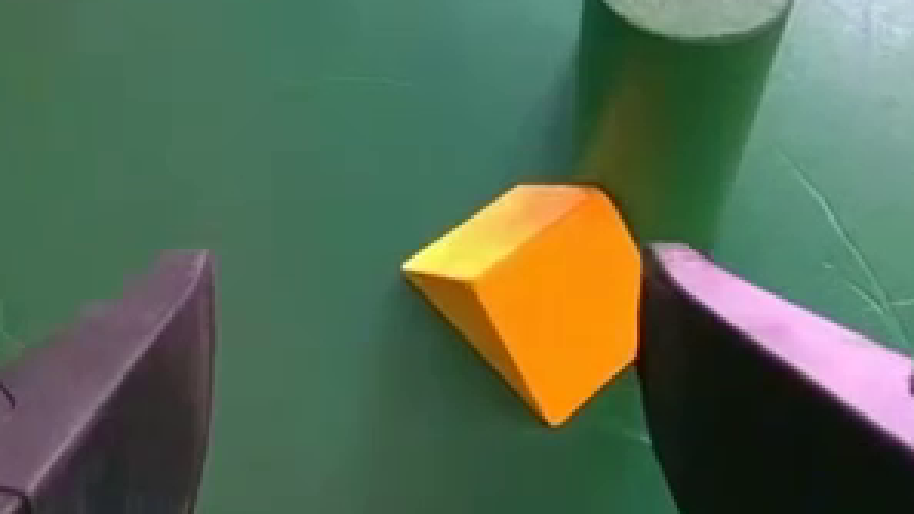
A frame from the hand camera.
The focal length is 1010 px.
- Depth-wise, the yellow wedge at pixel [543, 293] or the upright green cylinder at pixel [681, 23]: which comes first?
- The upright green cylinder
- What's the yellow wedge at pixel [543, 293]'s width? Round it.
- 3 centimeters
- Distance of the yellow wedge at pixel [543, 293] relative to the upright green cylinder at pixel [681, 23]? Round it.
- 5 centimeters
